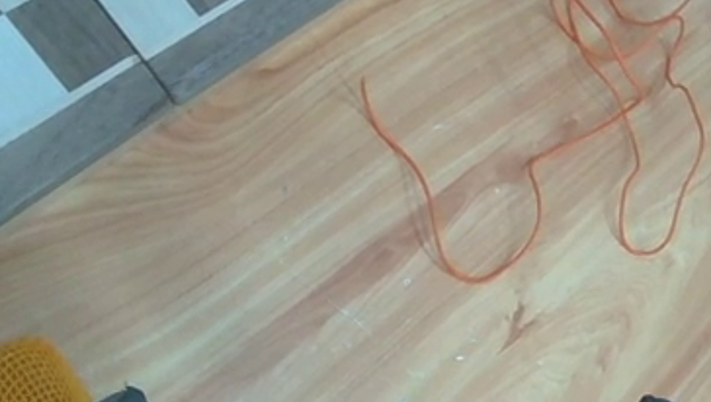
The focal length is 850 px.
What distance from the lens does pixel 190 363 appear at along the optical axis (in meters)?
0.303

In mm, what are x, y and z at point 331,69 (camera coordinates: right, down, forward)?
(-10, -54, 367)

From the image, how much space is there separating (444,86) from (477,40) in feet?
0.113

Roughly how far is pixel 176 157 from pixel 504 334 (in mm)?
161

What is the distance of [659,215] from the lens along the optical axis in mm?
441

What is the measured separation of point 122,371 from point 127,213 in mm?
57

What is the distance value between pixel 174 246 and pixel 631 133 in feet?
0.839

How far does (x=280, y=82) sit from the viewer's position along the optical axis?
1.161 feet

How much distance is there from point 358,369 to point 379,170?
86 mm

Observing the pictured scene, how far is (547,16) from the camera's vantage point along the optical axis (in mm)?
439

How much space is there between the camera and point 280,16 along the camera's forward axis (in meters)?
0.332

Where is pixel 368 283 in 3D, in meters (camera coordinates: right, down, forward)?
(0.006, 0.035, 0.347)

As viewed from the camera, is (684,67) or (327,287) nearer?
(327,287)

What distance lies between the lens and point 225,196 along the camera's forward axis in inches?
12.93

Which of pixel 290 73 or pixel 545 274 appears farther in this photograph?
pixel 545 274

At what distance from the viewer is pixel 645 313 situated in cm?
41.9

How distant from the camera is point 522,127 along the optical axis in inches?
16.17

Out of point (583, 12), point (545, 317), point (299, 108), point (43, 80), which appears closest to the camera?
point (43, 80)

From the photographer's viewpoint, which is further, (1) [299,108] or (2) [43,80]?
(1) [299,108]

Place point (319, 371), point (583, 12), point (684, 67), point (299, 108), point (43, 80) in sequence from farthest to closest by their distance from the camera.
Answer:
point (684, 67) > point (583, 12) > point (299, 108) > point (319, 371) > point (43, 80)

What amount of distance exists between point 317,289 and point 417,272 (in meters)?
0.048

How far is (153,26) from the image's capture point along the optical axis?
30.5 centimetres

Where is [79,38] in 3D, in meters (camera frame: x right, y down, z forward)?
(-0.090, -0.052, 0.291)
